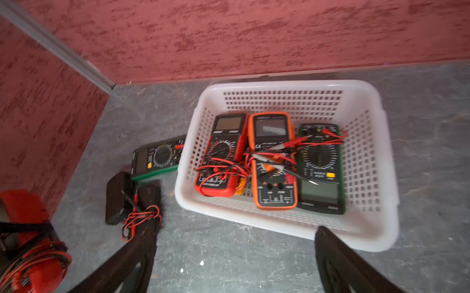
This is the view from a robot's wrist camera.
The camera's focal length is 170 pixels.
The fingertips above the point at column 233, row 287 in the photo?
yes

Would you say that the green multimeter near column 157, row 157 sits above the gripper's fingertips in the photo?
yes

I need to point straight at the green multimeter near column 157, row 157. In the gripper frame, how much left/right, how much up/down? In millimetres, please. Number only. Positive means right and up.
[-209, -147]

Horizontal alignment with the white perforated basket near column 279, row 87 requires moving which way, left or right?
right

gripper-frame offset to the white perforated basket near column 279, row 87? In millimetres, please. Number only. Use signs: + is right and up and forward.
[98, 31, 301]

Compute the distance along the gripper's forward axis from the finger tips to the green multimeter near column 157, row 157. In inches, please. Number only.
12.9

